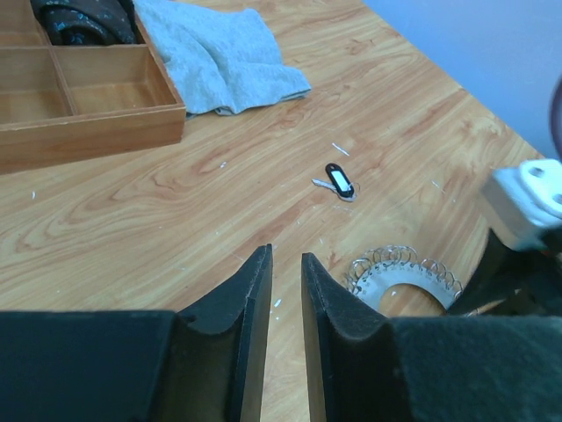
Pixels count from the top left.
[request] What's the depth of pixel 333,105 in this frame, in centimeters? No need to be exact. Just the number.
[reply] 48
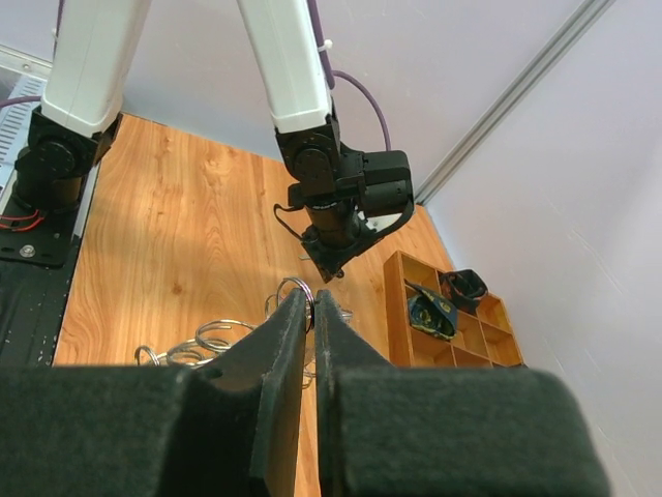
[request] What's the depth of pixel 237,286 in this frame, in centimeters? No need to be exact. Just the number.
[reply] 56
